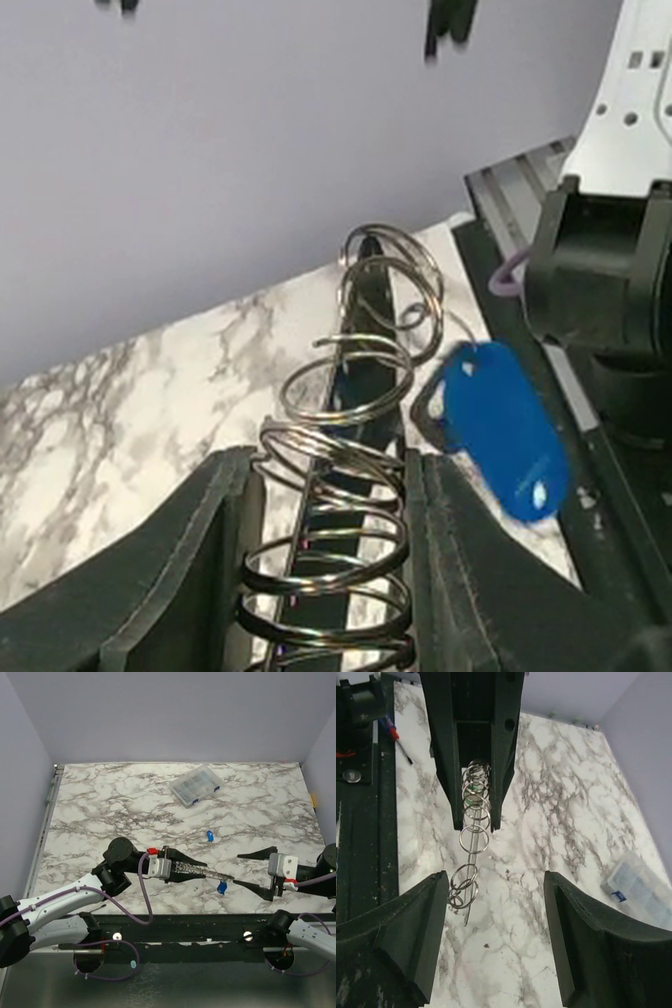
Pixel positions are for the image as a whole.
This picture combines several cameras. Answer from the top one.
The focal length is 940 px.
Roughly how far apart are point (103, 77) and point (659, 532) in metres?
0.481

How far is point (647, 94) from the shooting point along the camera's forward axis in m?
0.417

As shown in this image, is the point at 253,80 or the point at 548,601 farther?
the point at 253,80

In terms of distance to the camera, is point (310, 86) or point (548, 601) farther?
point (310, 86)

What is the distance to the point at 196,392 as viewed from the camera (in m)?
0.685

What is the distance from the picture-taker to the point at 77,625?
81mm

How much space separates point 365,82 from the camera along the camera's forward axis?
692 millimetres

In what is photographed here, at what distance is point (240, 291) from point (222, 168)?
0.372 feet

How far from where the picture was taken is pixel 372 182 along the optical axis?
741mm

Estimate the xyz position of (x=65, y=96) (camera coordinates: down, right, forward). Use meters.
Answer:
(-0.171, -0.192, 0.678)

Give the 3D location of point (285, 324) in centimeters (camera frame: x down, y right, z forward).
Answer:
(-0.8, -3.8, 70.8)

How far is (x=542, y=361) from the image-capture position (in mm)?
579

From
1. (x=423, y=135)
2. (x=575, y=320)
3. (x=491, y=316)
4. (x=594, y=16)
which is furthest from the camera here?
(x=423, y=135)

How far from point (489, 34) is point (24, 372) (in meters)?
0.476

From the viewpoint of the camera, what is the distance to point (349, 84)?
692 mm

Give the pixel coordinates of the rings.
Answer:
(332, 528)

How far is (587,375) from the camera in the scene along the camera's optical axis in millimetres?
548

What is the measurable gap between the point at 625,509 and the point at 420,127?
35.8 cm
